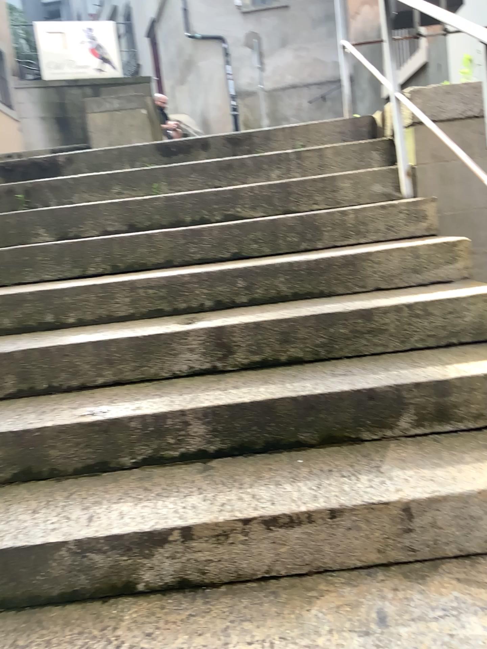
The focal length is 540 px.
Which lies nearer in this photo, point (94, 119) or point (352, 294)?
point (352, 294)

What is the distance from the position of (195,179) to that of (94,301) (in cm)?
109

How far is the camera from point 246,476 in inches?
55.5

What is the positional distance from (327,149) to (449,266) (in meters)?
1.12

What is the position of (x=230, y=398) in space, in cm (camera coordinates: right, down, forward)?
(-3, 23, 154)

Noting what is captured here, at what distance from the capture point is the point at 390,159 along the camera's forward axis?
107 inches

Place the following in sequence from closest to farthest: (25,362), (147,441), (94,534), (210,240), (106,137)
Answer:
(94,534)
(147,441)
(25,362)
(210,240)
(106,137)

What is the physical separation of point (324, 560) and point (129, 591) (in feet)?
1.53

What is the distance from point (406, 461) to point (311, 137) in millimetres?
2273

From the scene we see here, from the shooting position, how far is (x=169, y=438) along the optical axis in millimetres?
1534

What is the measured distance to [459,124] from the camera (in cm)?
258

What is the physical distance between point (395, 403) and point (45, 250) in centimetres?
165

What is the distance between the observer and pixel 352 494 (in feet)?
4.16

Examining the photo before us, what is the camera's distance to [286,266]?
6.91ft

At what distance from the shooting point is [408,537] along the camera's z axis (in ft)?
4.14

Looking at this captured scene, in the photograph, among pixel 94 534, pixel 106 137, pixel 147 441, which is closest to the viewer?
pixel 94 534

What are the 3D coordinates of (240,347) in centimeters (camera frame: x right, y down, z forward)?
(0, 10, 181)

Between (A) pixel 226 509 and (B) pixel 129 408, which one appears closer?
(A) pixel 226 509

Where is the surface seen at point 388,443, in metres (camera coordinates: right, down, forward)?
(0.41, 0.35, 1.50)

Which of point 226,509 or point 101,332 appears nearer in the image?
point 226,509

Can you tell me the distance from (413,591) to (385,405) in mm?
509

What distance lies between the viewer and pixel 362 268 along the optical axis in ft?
6.91

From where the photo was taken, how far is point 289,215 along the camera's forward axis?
2428mm
